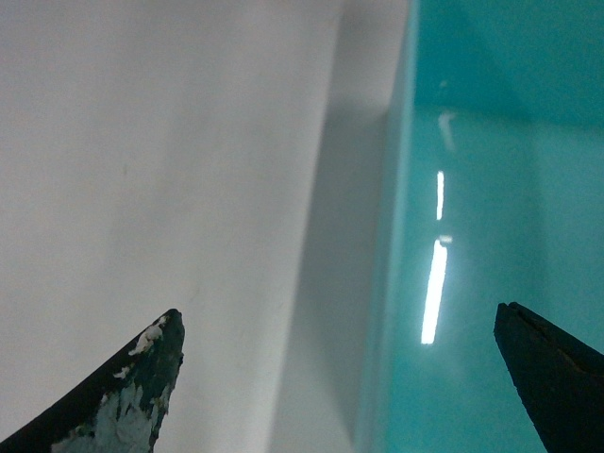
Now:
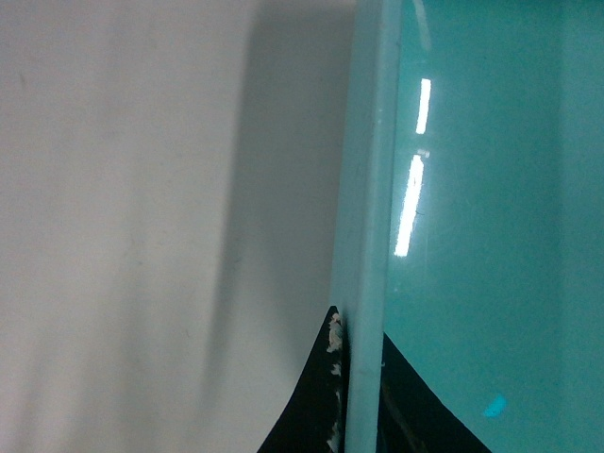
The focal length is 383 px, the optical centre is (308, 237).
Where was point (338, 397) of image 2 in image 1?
on the gripper
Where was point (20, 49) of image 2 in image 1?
[112, 143]
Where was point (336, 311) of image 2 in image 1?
on the gripper
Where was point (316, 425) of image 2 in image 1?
on the gripper
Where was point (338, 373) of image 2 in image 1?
on the gripper
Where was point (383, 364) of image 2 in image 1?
on the gripper
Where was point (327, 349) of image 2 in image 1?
on the gripper
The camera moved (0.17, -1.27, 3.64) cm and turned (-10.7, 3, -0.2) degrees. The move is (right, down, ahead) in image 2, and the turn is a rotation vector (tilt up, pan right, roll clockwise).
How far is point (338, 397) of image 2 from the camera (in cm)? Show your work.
Match in image 1: it moves with the camera, so can't triangulate
Depth by eye ≈ 6.8 cm
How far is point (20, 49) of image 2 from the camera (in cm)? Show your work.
Match in image 1: (112, 143)
Lens distortion: small
Corrected for the turn = (112, 143) rotated by (10.7, -3, 0.2) degrees = (72, 57)
Parallax in x = 72 - 20 = 52 px
Pixels from centre = 72 - 308 = -236 px
Depth = (focal length * move right - pixels from centre * move ahead) / parallax = (383 * 0.17 - (-236) * 3.64) / 52 = (65.11 - (-859.04)) / 52 = 924.15 / 52 = 17.8 cm
